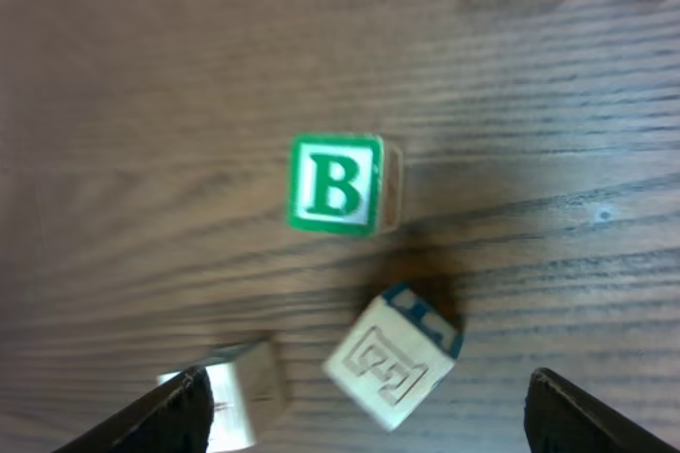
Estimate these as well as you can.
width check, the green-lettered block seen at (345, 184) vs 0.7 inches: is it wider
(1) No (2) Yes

2

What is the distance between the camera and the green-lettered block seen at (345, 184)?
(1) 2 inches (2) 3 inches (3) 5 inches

3

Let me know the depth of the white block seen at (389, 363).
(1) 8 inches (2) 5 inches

2

